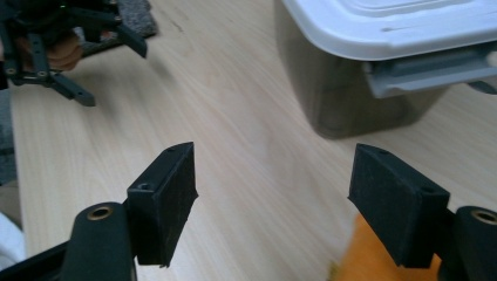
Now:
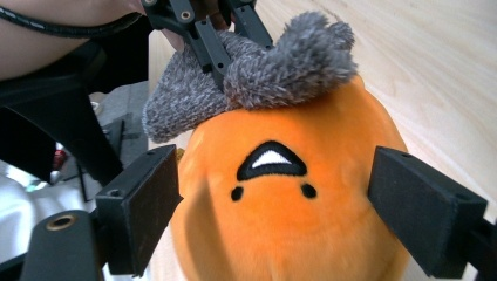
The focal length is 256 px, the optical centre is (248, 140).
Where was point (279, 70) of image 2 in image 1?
moved
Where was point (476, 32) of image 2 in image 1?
[260, 41]
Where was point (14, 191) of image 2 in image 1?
out of view
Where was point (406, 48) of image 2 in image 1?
[220, 52]
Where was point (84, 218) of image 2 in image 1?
on the gripper
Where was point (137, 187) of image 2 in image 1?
on the gripper
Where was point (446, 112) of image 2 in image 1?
[234, 94]
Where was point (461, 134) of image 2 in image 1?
[239, 106]
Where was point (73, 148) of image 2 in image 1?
out of view
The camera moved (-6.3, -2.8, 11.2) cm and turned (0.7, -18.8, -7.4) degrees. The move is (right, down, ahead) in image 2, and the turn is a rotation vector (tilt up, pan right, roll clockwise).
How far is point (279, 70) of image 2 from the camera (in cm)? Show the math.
In image 1: it moved, so can't triangulate
Depth by eye ≈ 10.7 cm
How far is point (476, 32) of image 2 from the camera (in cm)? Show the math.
In image 1: (260, 41)
Lens distortion: small
Corrected for the turn = (260, 41) rotated by (-0.7, 18.8, 7.4) degrees = (362, 45)
Disparity in x = 362 - 476 = -114 px
Pixels from centre = 362 - 248 = 114 px
Depth = (focal length * move right - pixels from centre * move ahead) / disparity = (256 * (-6.3) - 114 * 11.2) / (-114) = (-1612.8 - 1276.8) / (-114) = -2889.6 / (-114) = 25.3 cm
